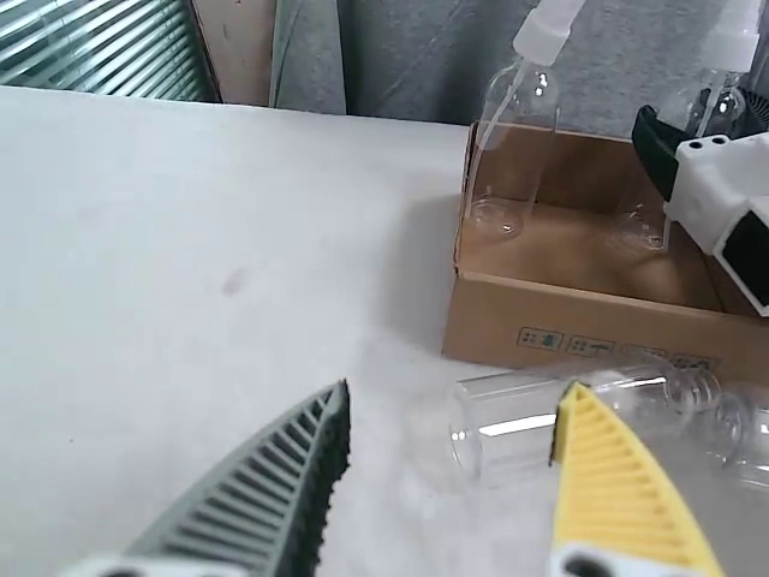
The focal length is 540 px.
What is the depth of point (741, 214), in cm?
24.3
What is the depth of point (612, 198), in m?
0.401
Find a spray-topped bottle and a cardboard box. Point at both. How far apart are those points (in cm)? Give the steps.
Spray-topped bottle: pixel (522, 95), depth ≈ 30.7 cm
Cardboard box: pixel (554, 293), depth ≈ 25.0 cm
Gap across the image ≈ 11.1 cm
Depth gap = 30.7 - 25.0 = 5.7 cm
Total distance = √(gap across the image² + depth gap²) = √(11.1² + 5.7²) = 12.5 cm
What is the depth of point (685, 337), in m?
0.254
